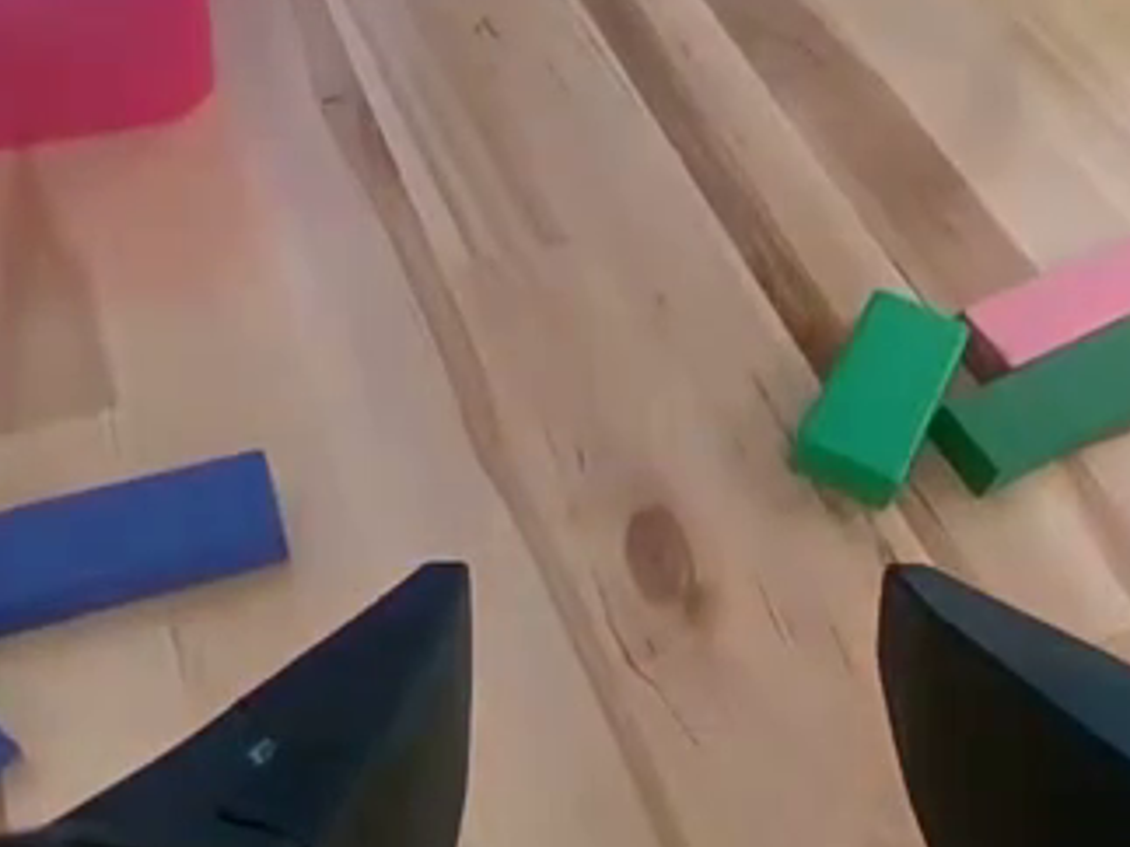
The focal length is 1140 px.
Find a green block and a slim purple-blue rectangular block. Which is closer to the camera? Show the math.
Green block: at (858, 442), depth ~ 29.1 cm
Slim purple-blue rectangular block: at (141, 537), depth ~ 25.8 cm
Depths: 25.8 < 29.1
Answer: slim purple-blue rectangular block
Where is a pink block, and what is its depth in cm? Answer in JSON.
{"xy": [1121, 285], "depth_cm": 33.4}
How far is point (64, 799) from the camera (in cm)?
23.8
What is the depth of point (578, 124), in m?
0.374
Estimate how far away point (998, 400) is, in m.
0.305
